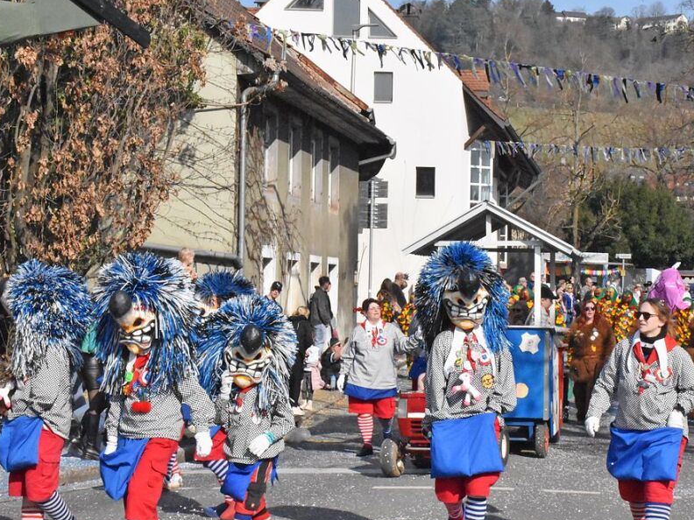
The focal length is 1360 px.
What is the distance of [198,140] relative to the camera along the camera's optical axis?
2411cm

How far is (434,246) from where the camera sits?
20.6m

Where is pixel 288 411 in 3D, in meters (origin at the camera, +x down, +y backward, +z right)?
(0.91, -8.17, -0.35)

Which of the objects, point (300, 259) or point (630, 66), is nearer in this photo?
point (300, 259)

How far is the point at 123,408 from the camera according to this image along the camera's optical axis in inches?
309

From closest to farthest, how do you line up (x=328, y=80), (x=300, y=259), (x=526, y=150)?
(x=300, y=259) < (x=328, y=80) < (x=526, y=150)

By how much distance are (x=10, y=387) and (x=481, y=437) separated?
2.91m

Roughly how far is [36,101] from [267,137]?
27.6ft

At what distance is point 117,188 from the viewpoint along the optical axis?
19.4 meters

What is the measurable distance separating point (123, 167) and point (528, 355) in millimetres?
7910

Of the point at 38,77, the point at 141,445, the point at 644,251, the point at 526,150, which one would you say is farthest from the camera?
the point at 644,251

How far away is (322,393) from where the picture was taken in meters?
22.6

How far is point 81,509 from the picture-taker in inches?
412

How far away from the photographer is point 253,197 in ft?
85.6

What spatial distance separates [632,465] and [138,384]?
10.1 feet

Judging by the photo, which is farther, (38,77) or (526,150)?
(526,150)

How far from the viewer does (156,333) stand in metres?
7.93

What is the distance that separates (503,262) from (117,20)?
2538cm

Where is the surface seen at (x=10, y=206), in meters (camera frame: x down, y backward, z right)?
(-0.75, -18.81, -4.66)

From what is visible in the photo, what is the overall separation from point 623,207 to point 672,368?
6793 centimetres

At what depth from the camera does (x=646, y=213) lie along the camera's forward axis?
2942 inches

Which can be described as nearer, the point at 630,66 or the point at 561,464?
the point at 561,464

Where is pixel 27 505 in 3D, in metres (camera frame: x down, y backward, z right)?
(1.47, -8.08, -1.90)
